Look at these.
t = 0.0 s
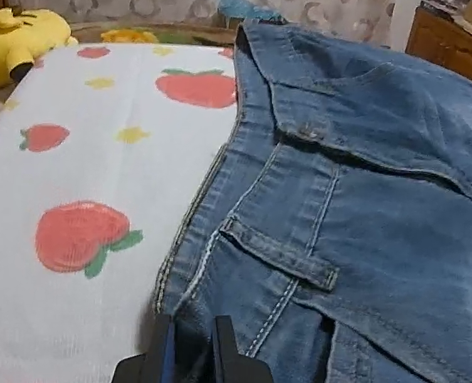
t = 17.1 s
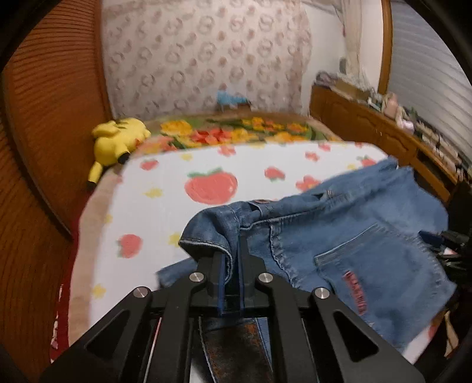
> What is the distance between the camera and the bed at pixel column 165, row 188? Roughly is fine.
approximately 273 millimeters
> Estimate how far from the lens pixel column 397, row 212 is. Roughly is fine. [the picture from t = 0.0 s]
approximately 217 millimeters
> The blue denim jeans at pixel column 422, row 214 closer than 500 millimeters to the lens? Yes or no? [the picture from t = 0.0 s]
yes
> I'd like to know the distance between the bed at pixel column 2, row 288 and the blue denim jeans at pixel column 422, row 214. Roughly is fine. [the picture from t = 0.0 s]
approximately 232 millimeters
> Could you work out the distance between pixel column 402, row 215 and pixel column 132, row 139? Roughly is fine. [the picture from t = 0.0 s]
approximately 176 millimeters
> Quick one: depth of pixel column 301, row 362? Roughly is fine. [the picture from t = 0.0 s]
approximately 126 millimeters
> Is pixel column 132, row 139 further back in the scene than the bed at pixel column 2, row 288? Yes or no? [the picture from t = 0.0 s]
yes
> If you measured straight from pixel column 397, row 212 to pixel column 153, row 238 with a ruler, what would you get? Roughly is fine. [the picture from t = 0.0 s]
approximately 140 millimeters
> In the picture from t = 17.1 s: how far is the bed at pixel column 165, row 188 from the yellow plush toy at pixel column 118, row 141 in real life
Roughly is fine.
approximately 660 millimeters
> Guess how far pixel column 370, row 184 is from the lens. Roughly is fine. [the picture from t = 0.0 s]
approximately 235 millimeters
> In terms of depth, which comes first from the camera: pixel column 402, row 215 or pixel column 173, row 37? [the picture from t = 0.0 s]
pixel column 402, row 215
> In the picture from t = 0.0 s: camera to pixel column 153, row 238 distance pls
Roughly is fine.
approximately 187 millimeters
